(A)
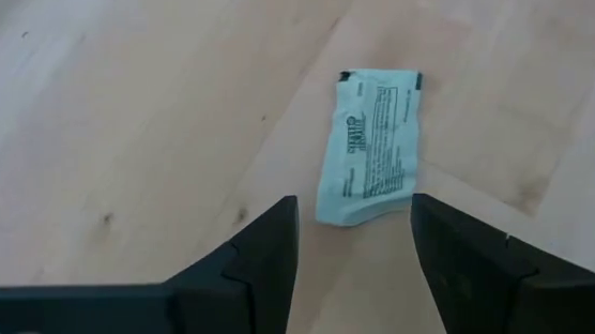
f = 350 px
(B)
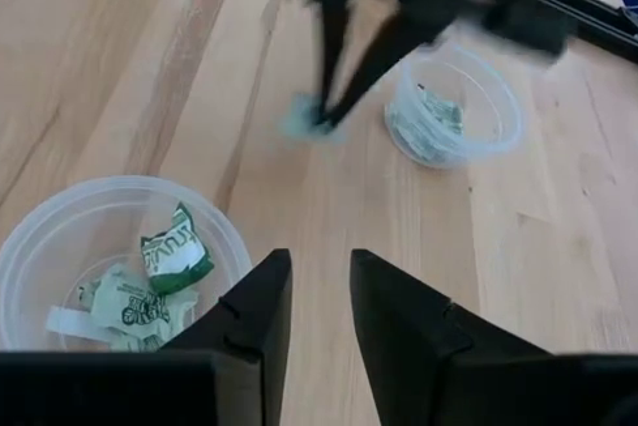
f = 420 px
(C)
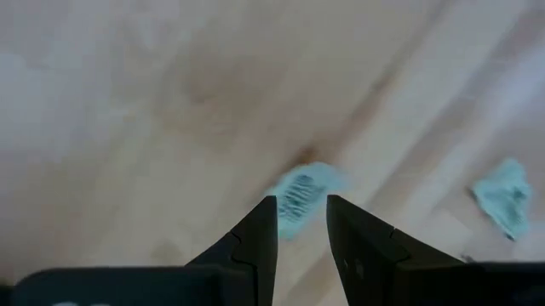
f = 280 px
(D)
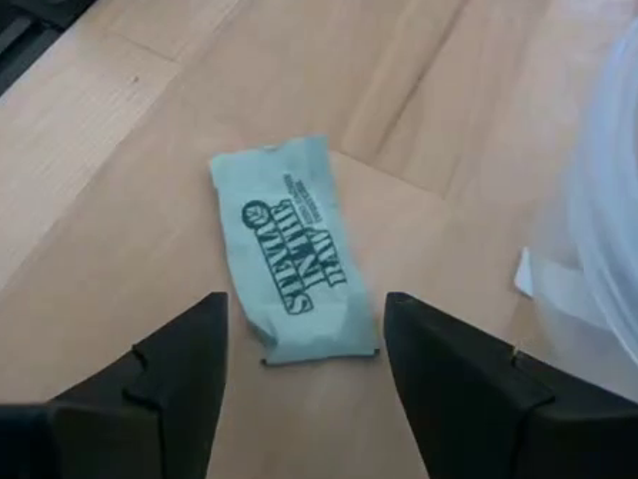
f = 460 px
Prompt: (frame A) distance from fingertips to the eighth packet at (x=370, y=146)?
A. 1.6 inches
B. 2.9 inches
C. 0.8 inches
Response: C

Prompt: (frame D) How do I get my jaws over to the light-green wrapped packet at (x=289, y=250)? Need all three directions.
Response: left: 0.1 inches, up: 0.4 inches, forward: 0.6 inches

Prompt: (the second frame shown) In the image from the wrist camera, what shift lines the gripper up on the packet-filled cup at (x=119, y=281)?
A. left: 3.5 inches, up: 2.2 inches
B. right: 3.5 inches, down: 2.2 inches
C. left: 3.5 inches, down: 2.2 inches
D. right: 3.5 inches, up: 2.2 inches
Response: C

